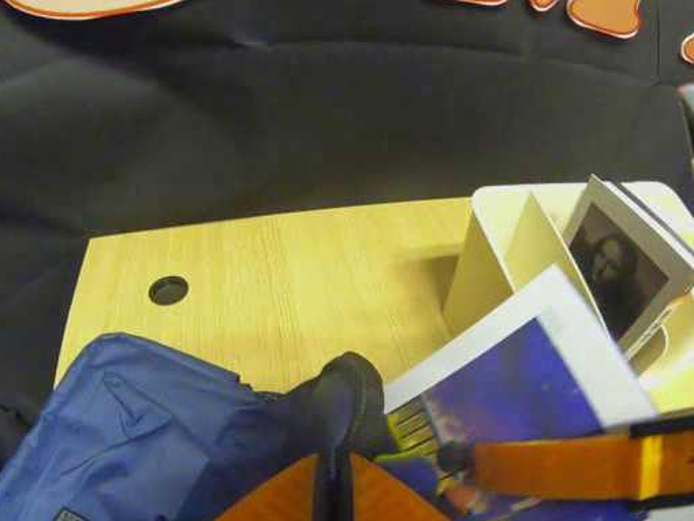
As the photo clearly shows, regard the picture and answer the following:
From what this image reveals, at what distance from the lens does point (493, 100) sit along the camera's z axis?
0.572 m

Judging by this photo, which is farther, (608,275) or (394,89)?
(394,89)

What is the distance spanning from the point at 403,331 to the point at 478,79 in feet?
1.310

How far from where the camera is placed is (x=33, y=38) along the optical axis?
32.5cm

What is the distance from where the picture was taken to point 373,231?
2.243ft

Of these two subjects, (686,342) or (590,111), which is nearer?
(686,342)

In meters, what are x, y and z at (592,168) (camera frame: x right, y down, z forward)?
(0.489, -0.210, 0.757)

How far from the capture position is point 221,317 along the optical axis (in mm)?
543

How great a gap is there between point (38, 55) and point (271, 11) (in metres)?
0.266

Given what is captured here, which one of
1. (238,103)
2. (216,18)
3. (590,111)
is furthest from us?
(590,111)

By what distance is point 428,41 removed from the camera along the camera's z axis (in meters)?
0.469

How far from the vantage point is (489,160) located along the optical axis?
0.683 metres

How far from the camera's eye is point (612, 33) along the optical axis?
0.481m

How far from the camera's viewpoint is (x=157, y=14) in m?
0.360

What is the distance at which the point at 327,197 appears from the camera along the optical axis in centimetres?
67.5

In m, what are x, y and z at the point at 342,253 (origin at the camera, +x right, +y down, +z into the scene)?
(-0.007, -0.012, 0.645)

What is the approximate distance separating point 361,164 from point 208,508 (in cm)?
53.6

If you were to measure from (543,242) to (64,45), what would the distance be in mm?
604

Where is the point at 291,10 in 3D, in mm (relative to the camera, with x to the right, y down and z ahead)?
(-54, -307, 398)

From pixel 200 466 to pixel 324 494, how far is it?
244 mm

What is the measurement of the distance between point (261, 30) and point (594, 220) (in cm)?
44.1

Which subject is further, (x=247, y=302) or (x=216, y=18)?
(x=247, y=302)

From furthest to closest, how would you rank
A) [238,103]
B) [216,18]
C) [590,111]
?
[590,111] > [238,103] > [216,18]
